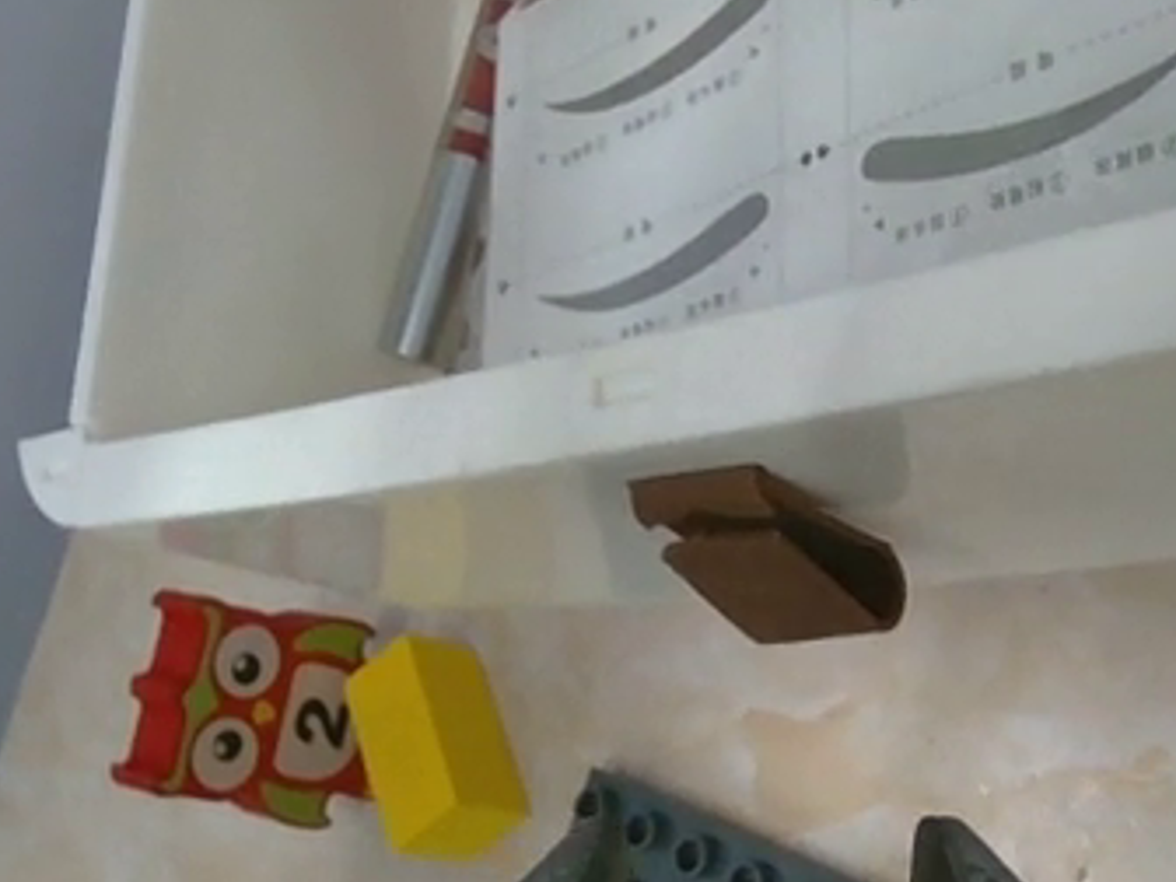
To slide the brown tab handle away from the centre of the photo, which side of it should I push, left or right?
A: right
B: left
B

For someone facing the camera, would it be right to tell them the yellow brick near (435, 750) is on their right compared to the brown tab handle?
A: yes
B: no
A

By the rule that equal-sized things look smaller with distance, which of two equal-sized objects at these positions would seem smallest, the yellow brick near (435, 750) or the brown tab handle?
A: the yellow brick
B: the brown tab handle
A

